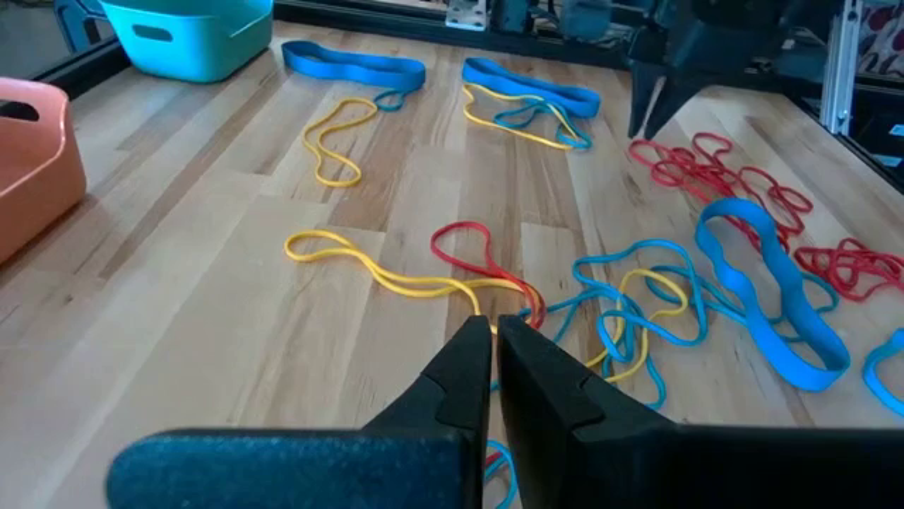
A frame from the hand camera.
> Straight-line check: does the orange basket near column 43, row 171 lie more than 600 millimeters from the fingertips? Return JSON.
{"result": false}
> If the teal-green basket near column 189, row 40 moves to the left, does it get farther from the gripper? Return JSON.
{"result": true}
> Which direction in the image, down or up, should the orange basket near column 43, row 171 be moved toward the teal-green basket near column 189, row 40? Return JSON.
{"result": "up"}
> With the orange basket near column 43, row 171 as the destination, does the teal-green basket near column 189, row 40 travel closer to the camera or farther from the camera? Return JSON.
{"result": "closer"}
